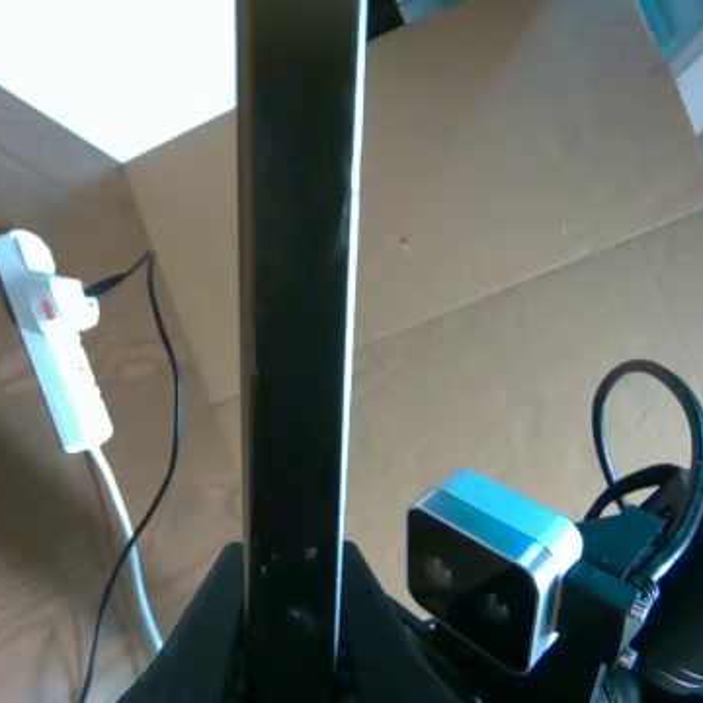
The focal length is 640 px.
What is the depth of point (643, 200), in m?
0.878
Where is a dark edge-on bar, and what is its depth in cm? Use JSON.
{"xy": [301, 36], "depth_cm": 5.3}
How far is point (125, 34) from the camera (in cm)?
71.2
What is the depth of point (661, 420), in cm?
86.9
